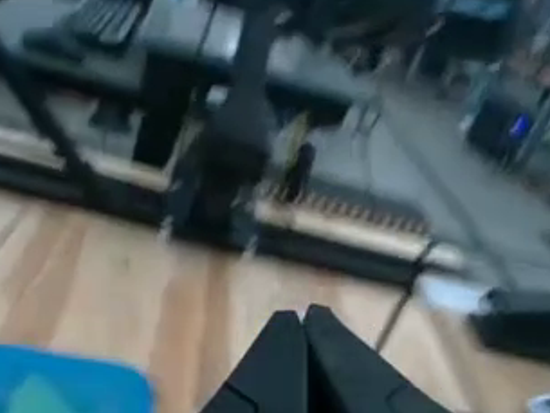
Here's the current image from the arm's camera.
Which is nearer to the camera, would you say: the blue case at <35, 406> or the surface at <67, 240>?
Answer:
blue case at <35, 406>
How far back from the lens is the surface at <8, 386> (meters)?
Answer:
0.418
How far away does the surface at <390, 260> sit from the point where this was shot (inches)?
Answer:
33.6
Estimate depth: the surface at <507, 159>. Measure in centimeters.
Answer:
452.9
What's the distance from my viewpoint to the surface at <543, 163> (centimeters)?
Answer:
452.9
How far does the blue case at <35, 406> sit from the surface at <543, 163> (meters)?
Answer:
4.677
